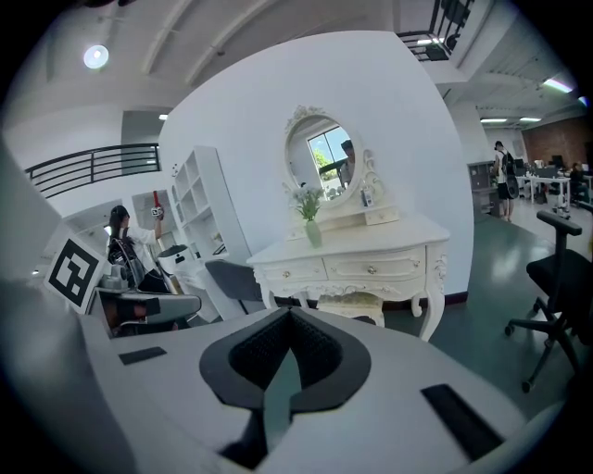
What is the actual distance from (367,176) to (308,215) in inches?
17.63

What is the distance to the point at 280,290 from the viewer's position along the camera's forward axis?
76.6 cm

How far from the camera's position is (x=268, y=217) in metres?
1.17

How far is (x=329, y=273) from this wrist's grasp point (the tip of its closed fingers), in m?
0.54

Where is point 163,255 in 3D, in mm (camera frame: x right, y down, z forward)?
(-2050, 273, 1728)

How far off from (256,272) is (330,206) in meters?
0.63

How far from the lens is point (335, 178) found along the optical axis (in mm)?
839

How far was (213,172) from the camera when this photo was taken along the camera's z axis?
47.70 inches

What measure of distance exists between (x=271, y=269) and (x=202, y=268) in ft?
2.37

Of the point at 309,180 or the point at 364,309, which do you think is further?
the point at 309,180

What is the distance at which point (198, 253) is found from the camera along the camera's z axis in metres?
1.65

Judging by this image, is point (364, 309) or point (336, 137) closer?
point (364, 309)

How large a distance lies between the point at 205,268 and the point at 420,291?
1395 millimetres

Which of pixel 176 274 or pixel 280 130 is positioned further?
pixel 176 274

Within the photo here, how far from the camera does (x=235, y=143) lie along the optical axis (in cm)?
108.6

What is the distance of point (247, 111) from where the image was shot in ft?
3.01

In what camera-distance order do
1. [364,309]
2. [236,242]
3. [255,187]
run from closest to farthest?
[364,309], [255,187], [236,242]

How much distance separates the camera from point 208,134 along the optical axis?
121.6cm

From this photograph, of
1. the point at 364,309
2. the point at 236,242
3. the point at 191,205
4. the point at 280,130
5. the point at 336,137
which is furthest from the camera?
the point at 191,205

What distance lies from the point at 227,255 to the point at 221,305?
472 mm

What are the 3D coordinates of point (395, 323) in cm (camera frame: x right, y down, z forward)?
(74.5, 63.3, 80.6)

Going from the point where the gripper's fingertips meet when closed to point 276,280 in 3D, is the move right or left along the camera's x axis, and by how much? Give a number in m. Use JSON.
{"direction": "left", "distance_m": 0.090}

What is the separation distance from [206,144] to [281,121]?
105.3 cm

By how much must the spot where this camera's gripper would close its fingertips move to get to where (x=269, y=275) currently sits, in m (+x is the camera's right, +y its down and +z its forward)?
(-0.133, 0.159, 0.660)

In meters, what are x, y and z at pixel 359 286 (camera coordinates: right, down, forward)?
(0.278, 0.206, 0.542)

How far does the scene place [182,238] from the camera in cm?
206.7

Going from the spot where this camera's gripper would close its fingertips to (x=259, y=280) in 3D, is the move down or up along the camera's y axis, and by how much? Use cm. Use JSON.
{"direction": "down", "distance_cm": 21.7}
